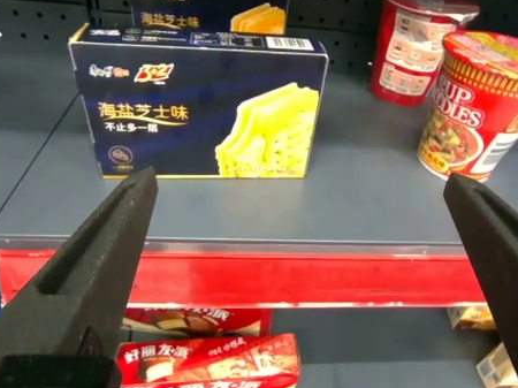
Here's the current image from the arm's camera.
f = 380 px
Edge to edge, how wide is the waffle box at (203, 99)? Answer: 10.4cm
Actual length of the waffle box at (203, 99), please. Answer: 15.6cm
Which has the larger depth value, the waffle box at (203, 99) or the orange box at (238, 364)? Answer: the orange box
